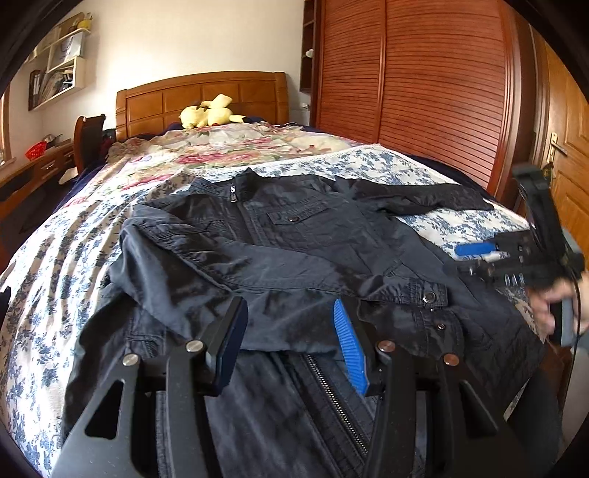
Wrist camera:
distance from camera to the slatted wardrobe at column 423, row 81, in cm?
66 cm, roughly.
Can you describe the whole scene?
A dark zip-up jacket is spread out on a bed with a blue-and-white floral cover, with a yellow plush toy near the wooden headboard. Two black gripper fingers reach in from the bottom, and a hand holds another black gripper device at the right. Behind the bed are a pale wall and a reddish-brown slatted wardrobe.
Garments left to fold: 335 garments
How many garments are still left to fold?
There are 335 garments left to fold.
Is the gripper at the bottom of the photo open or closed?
It is open.
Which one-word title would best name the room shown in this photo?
Bedroom
